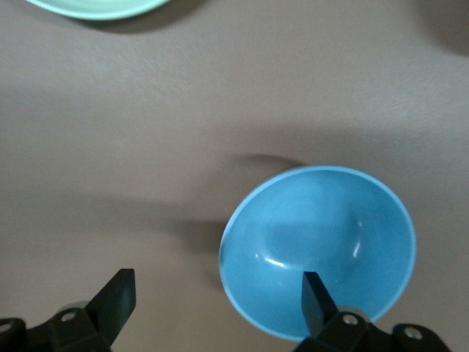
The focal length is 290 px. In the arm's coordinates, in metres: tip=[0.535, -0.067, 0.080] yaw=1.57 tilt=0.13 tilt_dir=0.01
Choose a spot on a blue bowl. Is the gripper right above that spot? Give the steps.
Blue bowl: pixel (327, 220)
Spot straight below the gripper: (222, 251)
Gap right in the image ≈ 0.088 m
Gap up in the image ≈ 0.009 m
Image right, in the arm's axes = (cos(yaw), sin(yaw)) = (cos(1.57), sin(1.57)) = (0.001, 1.000)
Image up, in the arm's axes = (-sin(yaw), cos(yaw)) = (-1.000, 0.001)
Move = gap right × image right + gap up × image up = 0.088 × (0.001, 1.000) + 0.009 × (-1.000, 0.001) = (-0.009, 0.088) m
Target = tip + move = (0.535, -0.067) + (-0.009, 0.088) = (0.526, 0.021) m
Length of the move = √((-0.009)² + 0.088²) = 0.088 m
Lined up (within 0.02 m)? 0.088 ≥ 0.02, so no
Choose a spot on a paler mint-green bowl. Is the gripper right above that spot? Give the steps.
Paler mint-green bowl: pixel (80, 11)
Spot straight below the gripper: (222, 251)
Gap right in the image ≈ -0.089 m
Gap up in the image ≈ 0.167 m
Image right, in the arm's axes = (cos(yaw), sin(yaw)) = (cos(1.57), sin(1.57)) = (0.001, 1.000)
Image up, in the arm's axes = (-sin(yaw), cos(yaw)) = (-1.000, 0.001)
Move = gap right × image right + gap up × image up = -0.089 × (0.001, 1.000) + 0.167 × (-1.000, 0.001) = (-0.167, -0.089) m
Target = tip + move = (0.535, -0.067) + (-0.167, -0.089) = (0.368, -0.156) m
Length of the move = √((-0.167)² + (-0.089)²) = 0.189 m
Lined up (within 0.02 m)? 0.189 ≥ 0.02, so no
